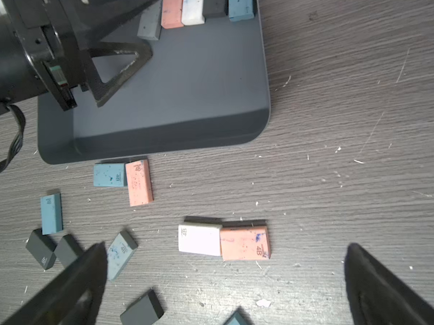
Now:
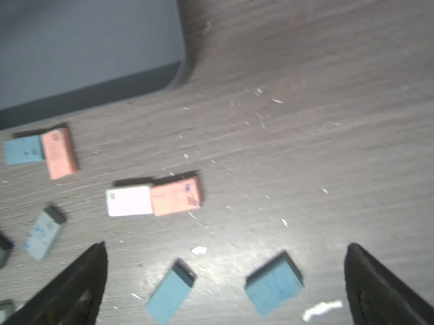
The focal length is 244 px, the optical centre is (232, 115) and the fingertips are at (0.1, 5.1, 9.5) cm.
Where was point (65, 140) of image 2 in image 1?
[145, 171]
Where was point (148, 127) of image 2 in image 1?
[222, 169]
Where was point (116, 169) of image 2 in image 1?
[188, 205]
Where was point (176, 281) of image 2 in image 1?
out of view
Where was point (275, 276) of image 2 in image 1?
out of view
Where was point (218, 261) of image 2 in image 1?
[283, 320]
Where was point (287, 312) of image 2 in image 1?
out of view
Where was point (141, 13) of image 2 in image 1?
[225, 63]
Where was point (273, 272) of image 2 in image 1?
out of view
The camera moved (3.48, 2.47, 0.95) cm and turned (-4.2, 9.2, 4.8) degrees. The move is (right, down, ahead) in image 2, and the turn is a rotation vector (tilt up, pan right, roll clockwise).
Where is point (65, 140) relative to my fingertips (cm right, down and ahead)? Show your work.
Same point in image 1: (145, 171)
Lens distortion: small
Without the rotation = (145, 171) rotated by (4.2, -9.2, -4.8) degrees = (104, 165)
Disparity in x = 104 − 65 = 39 px
Pixels from centre = 104 − 232 = -128 px
Depth = (focal length × move right − pixels from centre × move ahead) ÷ disparity = (244 × 3.48 − (-128) × 0.95) ÷ 39 = (849.12 − (-121.6)) ÷ 39 = 970.72 ÷ 39 = 24.9 cm
Right of the camera ≈ -17.0 cm
Down from the camera ≈ 2.4 cm
Offset = (right, down, depth) − fingertips = (-17.0, 2.4, 24.9) − (0.1, 5.1, 9.5) = (-17.1, -2.7, 15.4) cm
Is that point where the fingertips would close? no
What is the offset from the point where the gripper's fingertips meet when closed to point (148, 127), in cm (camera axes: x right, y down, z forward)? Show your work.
Same point in image 1: (222, 169)
Lens distortion: small
Without the rotation = (222, 169) rotated by (4.2, -9.2, -4.8) degrees = (186, 154)
Disparity in x = 186 − 148 = 38 px
Pixels from centre = 186 − 232 = -46 px
Depth = (focal length × move right − pixels from centre × move ahead) ÷ disparity = (244 × 3.48 − (-46) × 0.95) ÷ 38 = (849.12 − (-43.7)) ÷ 38 = 892.82 ÷ 38 = 23.5 cm
Right of the camera = (x − centre x) × depth ÷ focal length = (148 − 232) × 23.5 ÷ 244 = -8.1 cm
Down from the camera = (y − centre y) × depth ÷ focal length = (127 − 115) × 23.5 ÷ 244 = 1.2 cm
Offset = (right, down, depth) − fingertips = (-8.1, 1.2, 23.5) − (0.1, 5.1, 9.5) = (-8.2, -3.9, 14.0) cm
Is that point where the fingertips would close? no
